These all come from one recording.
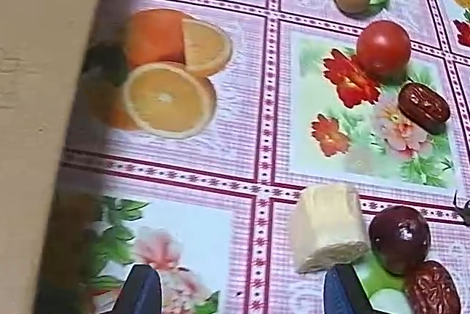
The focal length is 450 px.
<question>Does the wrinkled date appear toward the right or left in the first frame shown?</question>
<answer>Right</answer>
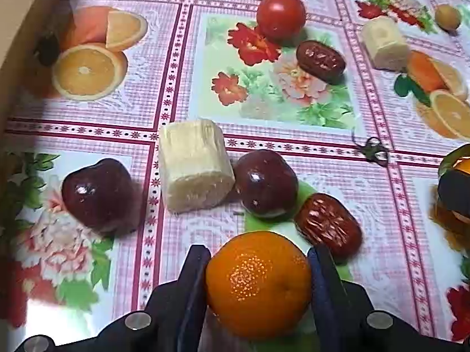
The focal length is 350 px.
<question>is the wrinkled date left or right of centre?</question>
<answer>Right</answer>
